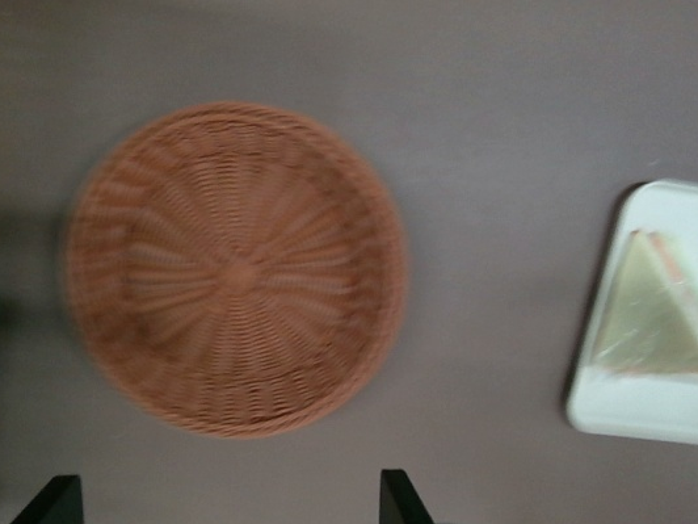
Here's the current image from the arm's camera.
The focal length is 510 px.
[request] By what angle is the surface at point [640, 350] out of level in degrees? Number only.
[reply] 1
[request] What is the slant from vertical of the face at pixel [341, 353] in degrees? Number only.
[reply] 38
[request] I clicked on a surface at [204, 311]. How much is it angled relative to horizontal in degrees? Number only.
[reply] 1
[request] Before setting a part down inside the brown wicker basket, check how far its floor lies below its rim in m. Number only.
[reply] 0.048
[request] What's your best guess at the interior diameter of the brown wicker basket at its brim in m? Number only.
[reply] 0.276
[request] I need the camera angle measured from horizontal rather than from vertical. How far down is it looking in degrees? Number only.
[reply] 78
